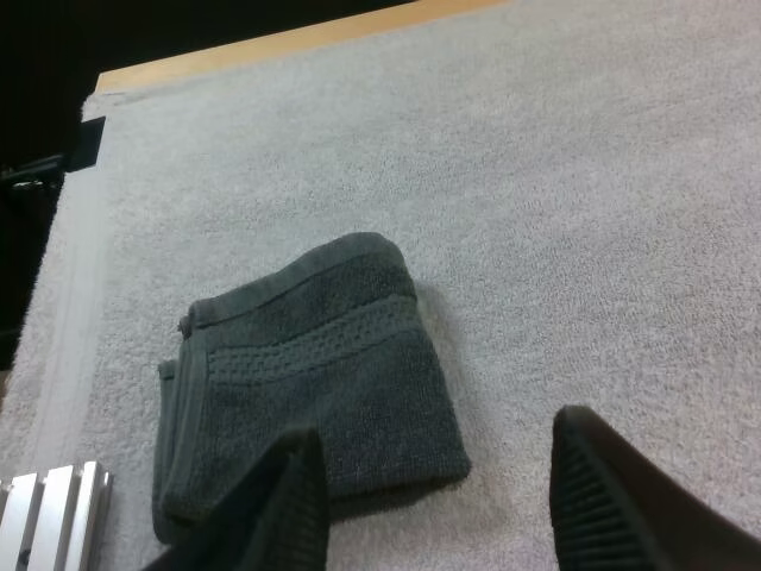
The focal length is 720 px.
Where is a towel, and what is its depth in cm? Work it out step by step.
Position in the image: (321, 344)
Edge pixels: (158, 435), (433, 351)
Span in the image = √((433 - 158)² + (435 - 351)²) = 288 px
Actual span ≈ 14.1 cm
Depth = focal length · actual span / span in the image = 720 · 14.1 / 288 = 35.2 cm
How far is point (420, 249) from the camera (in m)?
0.447
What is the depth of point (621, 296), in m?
0.389
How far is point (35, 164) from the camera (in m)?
0.703
